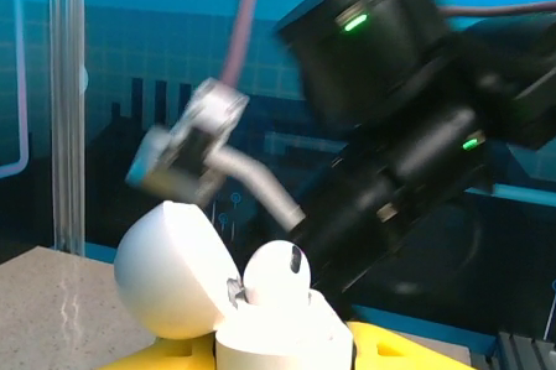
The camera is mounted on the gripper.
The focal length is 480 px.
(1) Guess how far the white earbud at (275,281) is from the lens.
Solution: 7.3 centimetres
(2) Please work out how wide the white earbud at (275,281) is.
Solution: 1.1 centimetres
